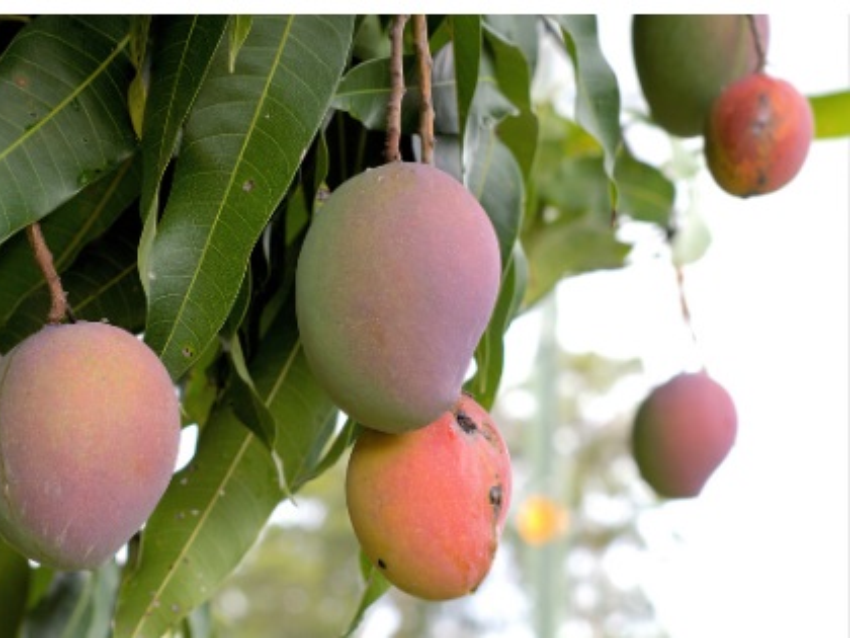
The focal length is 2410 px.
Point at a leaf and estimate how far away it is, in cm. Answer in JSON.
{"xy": [235, 175], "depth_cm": 99.3}
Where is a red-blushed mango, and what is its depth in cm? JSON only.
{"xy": [395, 292], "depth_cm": 93.0}
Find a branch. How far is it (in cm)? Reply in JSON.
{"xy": [426, 86], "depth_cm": 101.6}
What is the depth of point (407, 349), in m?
0.93
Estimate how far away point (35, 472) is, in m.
0.90
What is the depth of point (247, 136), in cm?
100.2
